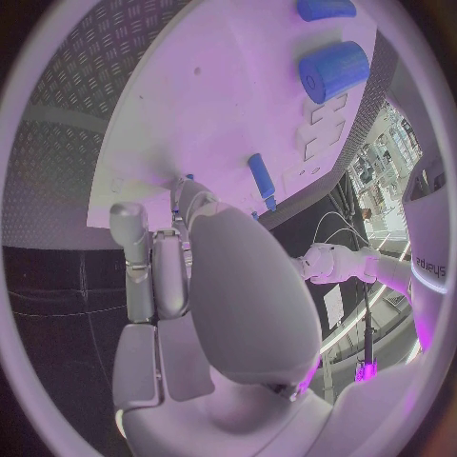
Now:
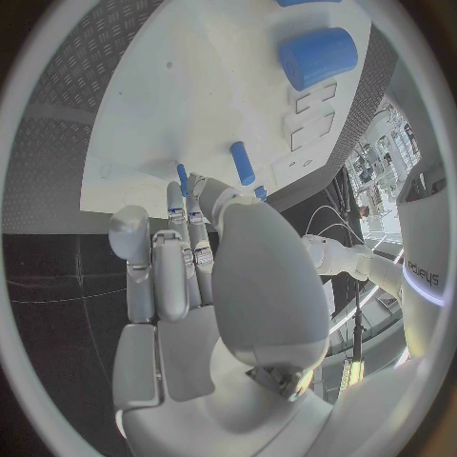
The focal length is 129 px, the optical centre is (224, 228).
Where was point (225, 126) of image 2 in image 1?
[243, 138]
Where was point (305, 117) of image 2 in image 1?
[318, 128]
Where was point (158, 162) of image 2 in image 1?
[173, 175]
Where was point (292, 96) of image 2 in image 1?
[307, 108]
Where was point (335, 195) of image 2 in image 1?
[339, 199]
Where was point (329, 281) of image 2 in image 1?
[336, 287]
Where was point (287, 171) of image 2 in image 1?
[296, 181]
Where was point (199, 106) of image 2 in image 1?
[220, 117]
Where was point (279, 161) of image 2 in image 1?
[290, 171]
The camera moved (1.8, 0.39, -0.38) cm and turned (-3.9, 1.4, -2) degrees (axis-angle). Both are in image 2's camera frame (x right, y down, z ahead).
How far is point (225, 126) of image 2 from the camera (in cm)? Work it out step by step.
In image 1: (243, 138)
Lens distortion: too large to triangulate
Depth ~ 11.5 cm
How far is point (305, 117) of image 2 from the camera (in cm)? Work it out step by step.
In image 1: (318, 128)
Lens distortion: too large to triangulate
Depth ~ 10.8 cm
